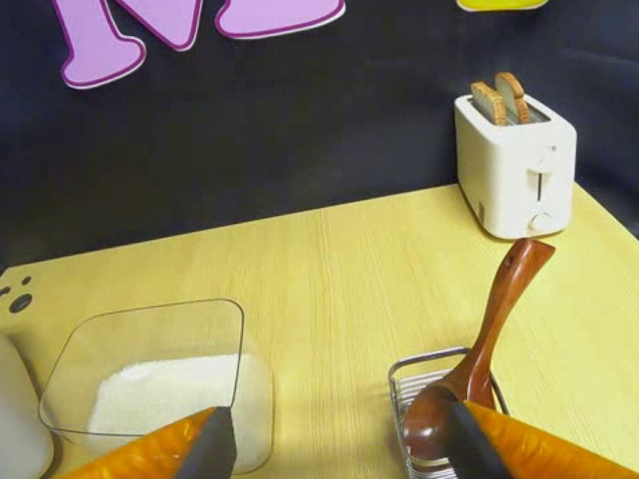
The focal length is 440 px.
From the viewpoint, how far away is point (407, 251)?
58.3cm

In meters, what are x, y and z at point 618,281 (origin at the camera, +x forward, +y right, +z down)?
(0.443, 0.371, 0.060)

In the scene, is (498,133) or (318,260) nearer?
(498,133)

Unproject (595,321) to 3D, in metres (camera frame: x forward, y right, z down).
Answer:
(0.404, 0.307, 0.105)

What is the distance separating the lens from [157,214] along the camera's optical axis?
677mm

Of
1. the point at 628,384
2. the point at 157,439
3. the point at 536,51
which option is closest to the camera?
the point at 157,439

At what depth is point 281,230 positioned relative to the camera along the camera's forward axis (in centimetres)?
68.9

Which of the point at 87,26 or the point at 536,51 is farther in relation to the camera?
the point at 536,51

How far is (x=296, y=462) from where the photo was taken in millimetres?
344

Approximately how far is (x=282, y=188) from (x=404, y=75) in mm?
272

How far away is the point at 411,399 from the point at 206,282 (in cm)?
38.3

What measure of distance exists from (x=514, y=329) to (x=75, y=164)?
2.089 feet

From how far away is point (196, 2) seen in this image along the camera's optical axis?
0.407m

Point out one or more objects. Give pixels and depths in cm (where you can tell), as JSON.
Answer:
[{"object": "wire chopstick holder", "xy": [407, 392]}, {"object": "white toaster", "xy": [516, 160], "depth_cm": 48.1}, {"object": "wooden table", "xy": [321, 287], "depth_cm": 55.2}, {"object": "wooden spoon", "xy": [493, 328], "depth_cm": 27.9}]

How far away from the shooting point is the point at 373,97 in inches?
22.64

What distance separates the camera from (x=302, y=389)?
1.369ft

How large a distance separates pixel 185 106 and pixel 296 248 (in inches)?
11.05

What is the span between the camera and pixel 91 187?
606 mm
